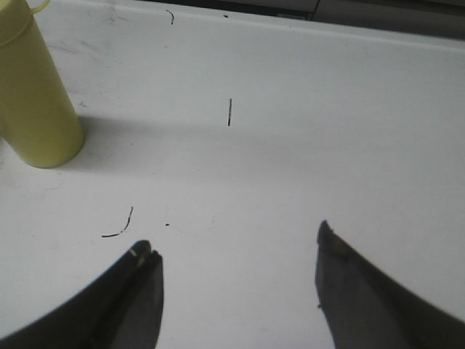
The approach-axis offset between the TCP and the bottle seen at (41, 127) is 18.8 cm.
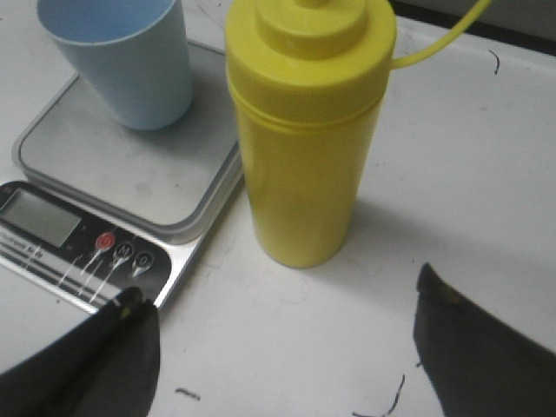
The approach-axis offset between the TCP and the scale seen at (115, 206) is 14.9 cm.
